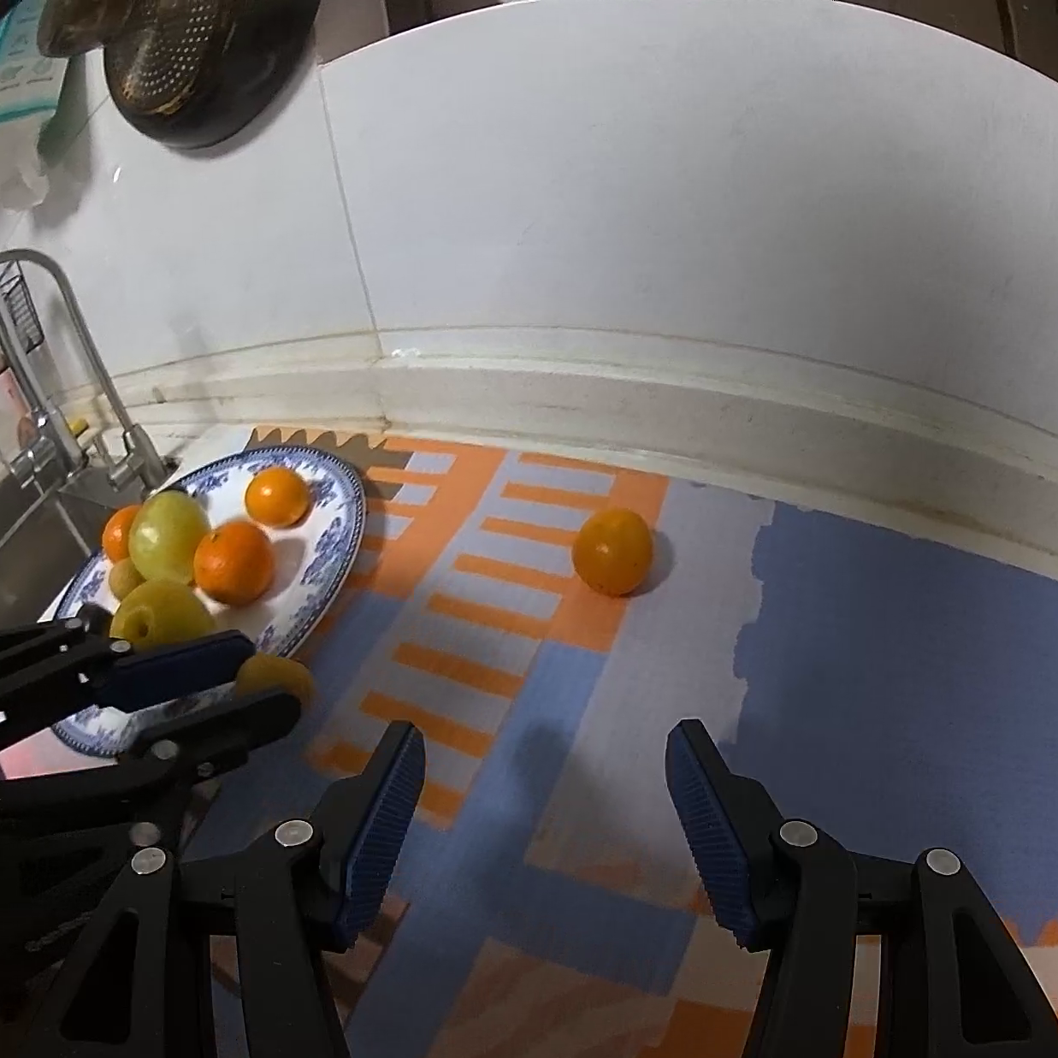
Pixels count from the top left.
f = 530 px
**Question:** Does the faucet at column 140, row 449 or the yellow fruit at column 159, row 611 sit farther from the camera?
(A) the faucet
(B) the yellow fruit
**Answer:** A

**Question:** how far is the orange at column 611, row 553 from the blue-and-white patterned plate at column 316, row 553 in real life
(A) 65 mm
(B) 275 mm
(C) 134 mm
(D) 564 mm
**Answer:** C

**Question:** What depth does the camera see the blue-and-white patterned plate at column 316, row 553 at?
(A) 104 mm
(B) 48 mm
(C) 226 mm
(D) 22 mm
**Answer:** C

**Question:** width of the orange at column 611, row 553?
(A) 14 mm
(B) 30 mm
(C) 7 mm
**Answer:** B

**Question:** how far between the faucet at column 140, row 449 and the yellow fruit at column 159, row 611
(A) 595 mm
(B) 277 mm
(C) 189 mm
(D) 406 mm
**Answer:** B

